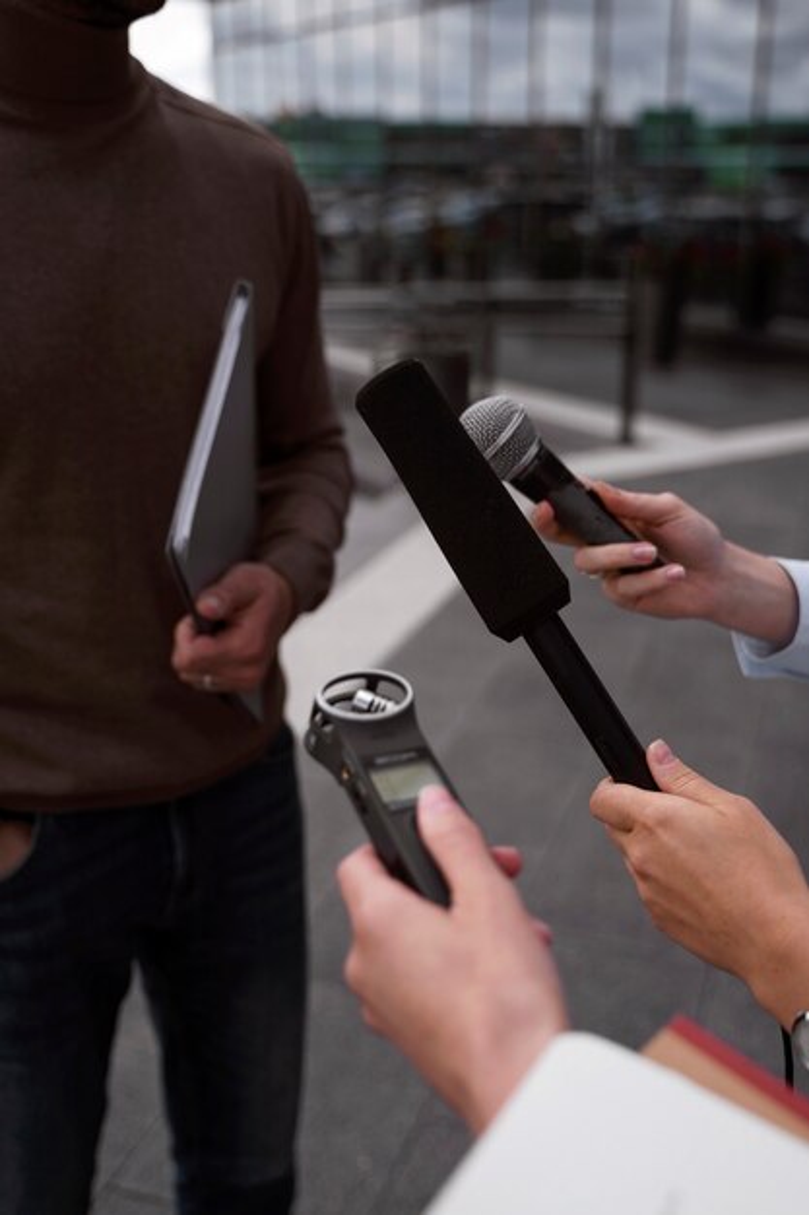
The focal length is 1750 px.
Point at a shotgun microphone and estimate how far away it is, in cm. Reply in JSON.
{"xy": [493, 550], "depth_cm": 101.9}
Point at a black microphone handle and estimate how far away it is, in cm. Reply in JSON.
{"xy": [588, 703], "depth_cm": 101.8}
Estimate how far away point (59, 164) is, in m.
1.340
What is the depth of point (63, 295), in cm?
132.9
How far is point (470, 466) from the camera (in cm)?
100.7
